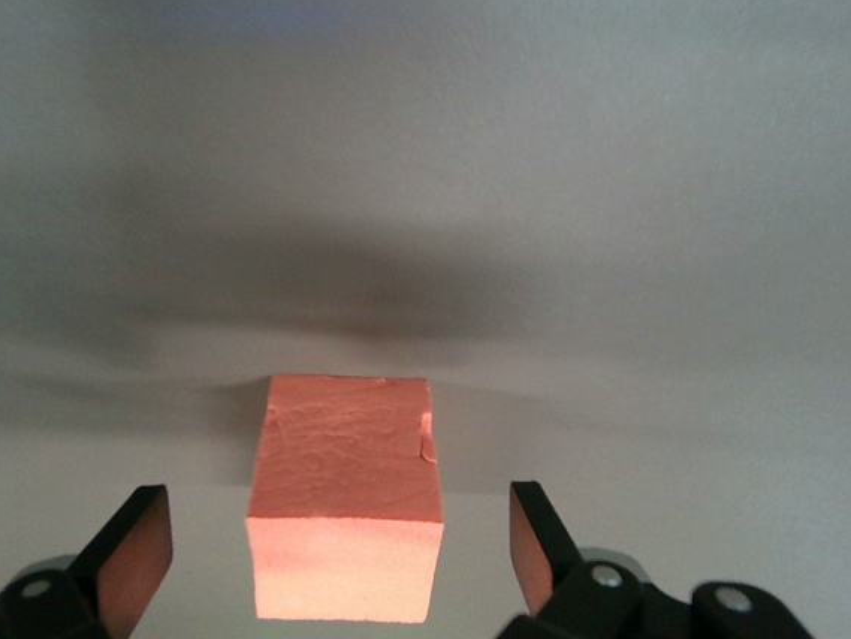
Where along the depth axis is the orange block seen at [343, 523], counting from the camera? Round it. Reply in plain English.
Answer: I'd estimate 15 centimeters.
